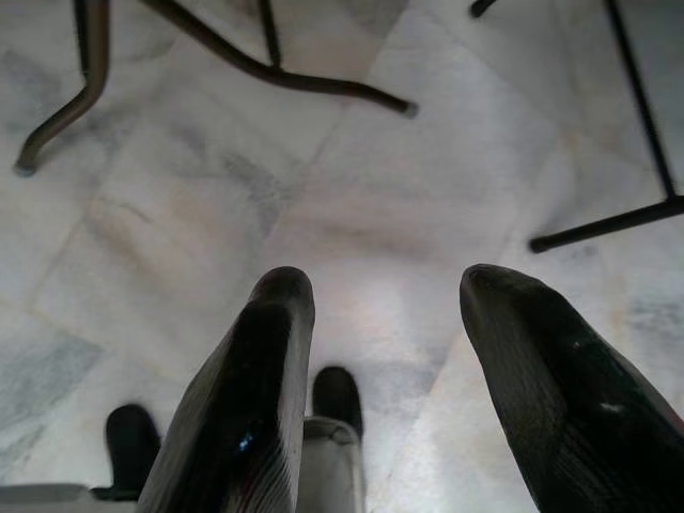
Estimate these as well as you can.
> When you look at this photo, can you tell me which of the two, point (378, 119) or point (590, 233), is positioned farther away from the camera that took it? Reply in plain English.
For point (378, 119) versus point (590, 233), the deeper object is point (378, 119).
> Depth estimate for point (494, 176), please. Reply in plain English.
The range from the camera to point (494, 176) is 68.7 centimeters.
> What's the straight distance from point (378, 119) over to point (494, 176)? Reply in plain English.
Going straight from point (378, 119) to point (494, 176) covers 20.8 centimeters.
